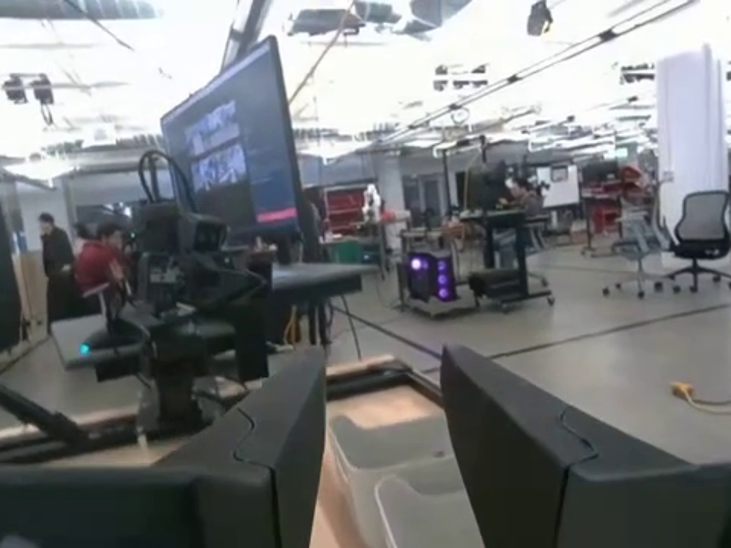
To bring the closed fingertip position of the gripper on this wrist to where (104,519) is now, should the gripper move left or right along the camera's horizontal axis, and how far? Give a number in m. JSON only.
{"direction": "left", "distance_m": 0.023}

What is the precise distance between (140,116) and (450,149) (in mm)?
3330

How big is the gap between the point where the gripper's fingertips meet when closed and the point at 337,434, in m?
0.441

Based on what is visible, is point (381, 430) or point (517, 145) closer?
point (381, 430)

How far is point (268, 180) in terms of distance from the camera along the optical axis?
1.155 meters

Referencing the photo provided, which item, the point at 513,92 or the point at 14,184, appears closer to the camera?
the point at 14,184

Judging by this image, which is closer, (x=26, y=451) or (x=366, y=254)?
(x=26, y=451)

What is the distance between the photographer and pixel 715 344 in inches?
137.62

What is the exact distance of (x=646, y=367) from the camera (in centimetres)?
321.2

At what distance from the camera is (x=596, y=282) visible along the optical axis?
5661mm

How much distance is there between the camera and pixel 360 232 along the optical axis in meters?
5.631

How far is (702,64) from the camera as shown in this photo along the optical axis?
5109 millimetres

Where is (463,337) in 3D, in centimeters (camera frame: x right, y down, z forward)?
(82.7, 53.8, 425.9)

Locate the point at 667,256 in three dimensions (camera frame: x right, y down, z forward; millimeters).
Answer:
(3452, -200, 5836)

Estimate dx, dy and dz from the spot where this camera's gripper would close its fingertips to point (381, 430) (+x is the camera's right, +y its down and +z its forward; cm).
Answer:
(1.3, 15.2, 43.4)

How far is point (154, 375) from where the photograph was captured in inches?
27.74

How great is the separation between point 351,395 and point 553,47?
5.893 metres

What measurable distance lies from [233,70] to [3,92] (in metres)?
4.202

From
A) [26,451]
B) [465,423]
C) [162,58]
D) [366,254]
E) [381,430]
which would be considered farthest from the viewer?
[366,254]

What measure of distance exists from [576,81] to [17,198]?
618.1 centimetres

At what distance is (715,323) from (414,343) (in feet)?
7.648

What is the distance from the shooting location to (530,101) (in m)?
5.925

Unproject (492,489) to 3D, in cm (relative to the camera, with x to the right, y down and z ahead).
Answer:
(2.1, 3.5, 8.1)

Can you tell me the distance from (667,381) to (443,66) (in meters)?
4.032

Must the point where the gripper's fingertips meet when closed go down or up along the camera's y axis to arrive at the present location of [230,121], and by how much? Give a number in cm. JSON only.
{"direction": "up", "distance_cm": 40.8}

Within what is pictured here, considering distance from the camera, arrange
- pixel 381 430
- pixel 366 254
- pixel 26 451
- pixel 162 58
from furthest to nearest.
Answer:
1. pixel 366 254
2. pixel 162 58
3. pixel 26 451
4. pixel 381 430

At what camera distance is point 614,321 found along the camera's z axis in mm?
4255
